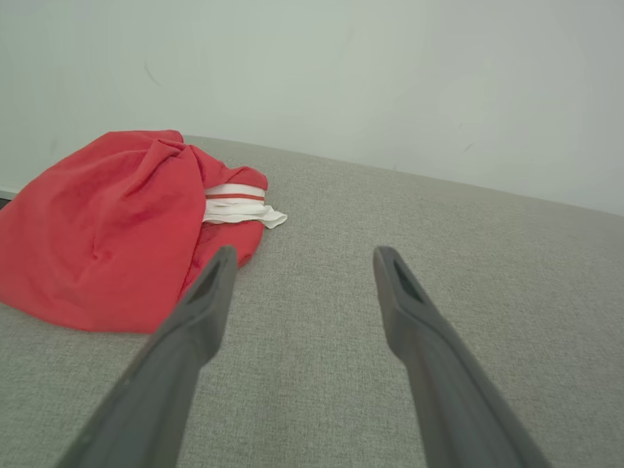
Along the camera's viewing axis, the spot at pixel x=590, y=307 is 293 millimetres out.
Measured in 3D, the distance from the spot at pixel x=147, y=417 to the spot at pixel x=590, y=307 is 351 millimetres.
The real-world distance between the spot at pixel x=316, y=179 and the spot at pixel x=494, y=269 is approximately 192 millimetres.
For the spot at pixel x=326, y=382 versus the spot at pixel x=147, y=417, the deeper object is the spot at pixel x=326, y=382.
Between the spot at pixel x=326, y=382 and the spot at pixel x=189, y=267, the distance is 109 millimetres.
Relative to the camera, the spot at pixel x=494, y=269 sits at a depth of 305 millimetres.
